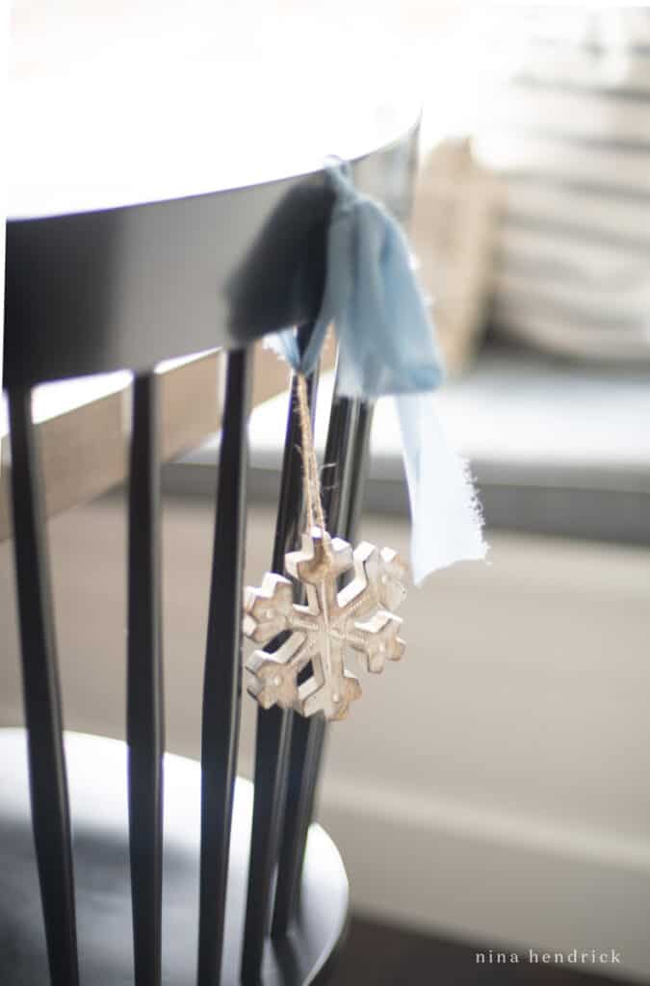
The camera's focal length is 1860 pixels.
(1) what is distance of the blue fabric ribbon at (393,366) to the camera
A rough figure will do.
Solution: The camera is 0.96 m from the blue fabric ribbon at (393,366).
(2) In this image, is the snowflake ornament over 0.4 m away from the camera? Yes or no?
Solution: yes
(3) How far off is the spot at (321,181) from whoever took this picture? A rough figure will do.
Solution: 0.95 m, roughly.
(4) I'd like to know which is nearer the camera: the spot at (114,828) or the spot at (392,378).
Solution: The spot at (392,378) is closer.
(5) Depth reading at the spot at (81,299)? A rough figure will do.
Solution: Depth: 0.88 m.
